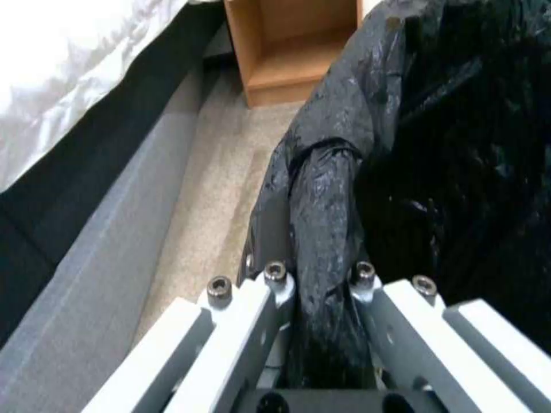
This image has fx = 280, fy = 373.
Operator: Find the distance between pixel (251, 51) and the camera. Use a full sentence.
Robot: In this image, the depth of pixel (251, 51) is roughly 992 millimetres.
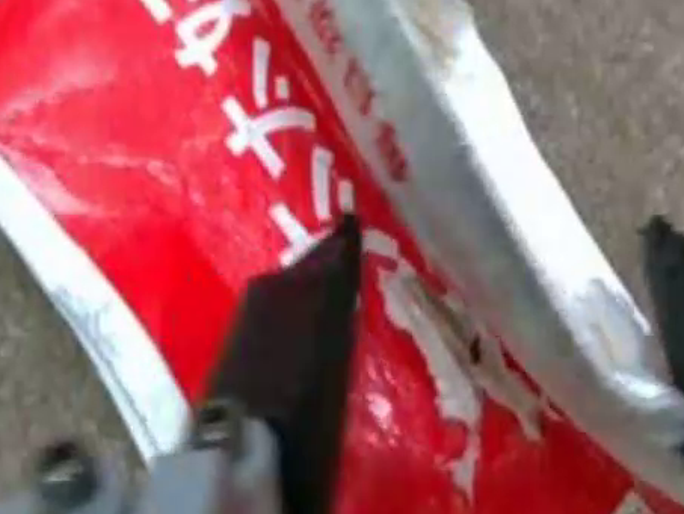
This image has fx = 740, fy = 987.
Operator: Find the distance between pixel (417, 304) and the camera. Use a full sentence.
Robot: In this image, the depth of pixel (417, 304) is roughly 125 millimetres.
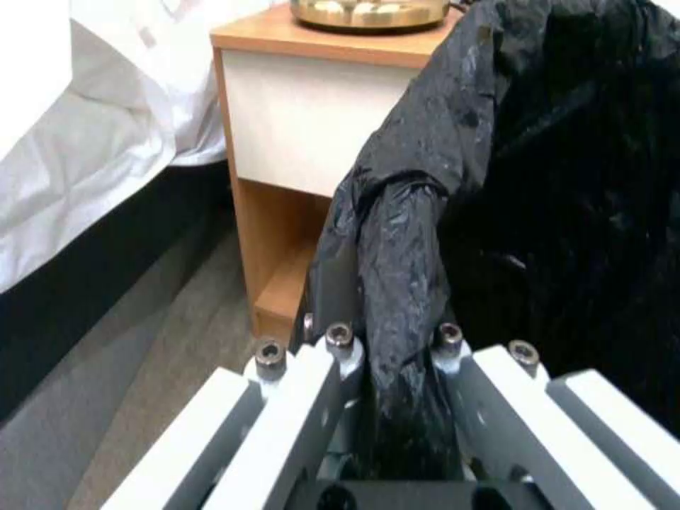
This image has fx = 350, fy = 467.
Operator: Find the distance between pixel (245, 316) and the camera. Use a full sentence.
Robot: In this image, the depth of pixel (245, 316) is roughly 742 millimetres.
